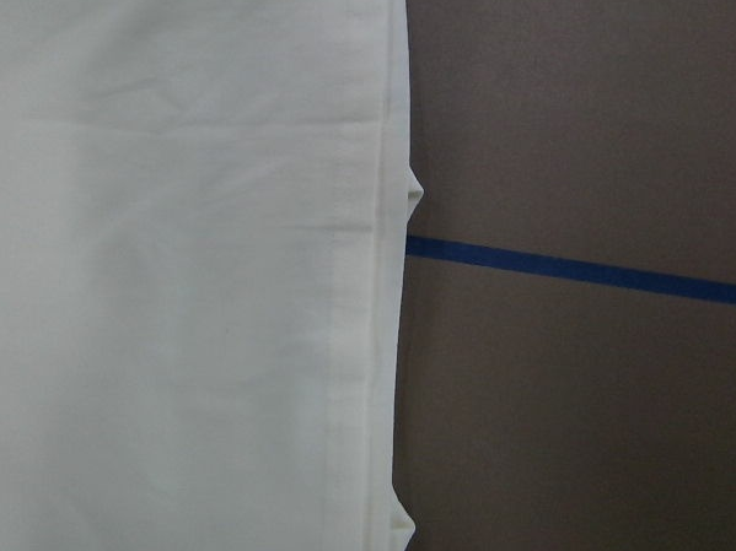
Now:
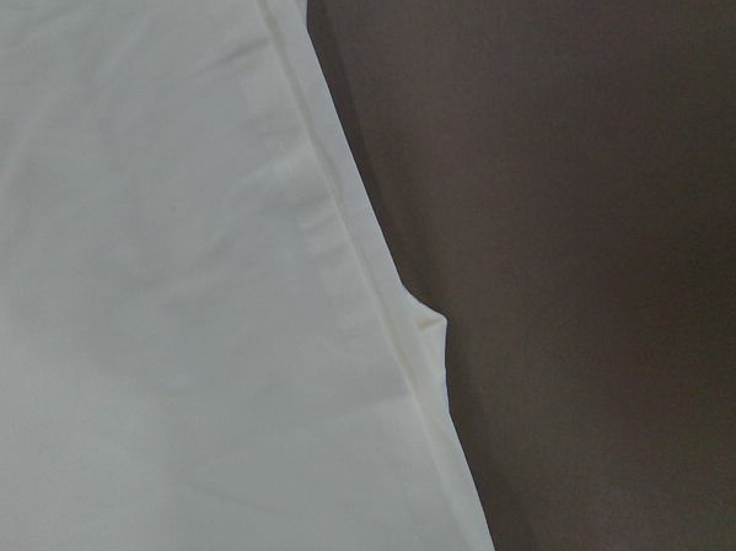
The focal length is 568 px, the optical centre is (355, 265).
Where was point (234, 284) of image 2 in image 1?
[213, 495]
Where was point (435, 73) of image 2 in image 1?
[457, 390]
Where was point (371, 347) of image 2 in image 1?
out of view
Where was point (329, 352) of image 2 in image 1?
out of view
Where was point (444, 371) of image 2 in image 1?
out of view
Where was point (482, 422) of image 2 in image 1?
out of view
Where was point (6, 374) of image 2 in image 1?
out of view
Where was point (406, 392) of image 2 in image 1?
out of view
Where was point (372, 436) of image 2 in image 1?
out of view
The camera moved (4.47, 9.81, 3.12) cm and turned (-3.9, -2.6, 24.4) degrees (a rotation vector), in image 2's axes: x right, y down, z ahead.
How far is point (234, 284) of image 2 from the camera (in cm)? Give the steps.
Match in image 1: (213, 495)
Lens distortion: small
With the camera's turn undone = (213, 495) rotated by (3.9, 2.6, -24.4) degrees = (339, 482)
Disparity in y = 482 - 284 = 198 px
Pixels from centre = 482 - 265 = 217 px
Depth = (focal length * move down - pixels from centre * move ahead) / disparity = (568 * 9.81 - 217 * 3.12) / 198 = (5572.08 - 677.04) / 198 = 4895.04 / 198 = 24.7 cm
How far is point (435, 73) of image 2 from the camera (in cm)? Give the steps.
Match in image 1: (457, 390)
Lens distortion: small
With the camera's turn undone = (457, 390) rotated by (3.9, 2.6, -24.4) degrees = (517, 294)
Disparity in y = 294 - 73 = 221 px
Pixels from centre = 294 - 265 = 29 px
Depth = (focal length * move down - pixels from centre * move ahead) / disparity = (568 * 9.81 - 29 * 3.12) / 221 = (5572.08 - 90.48) / 221 = 5481.6 / 221 = 24.8 cm
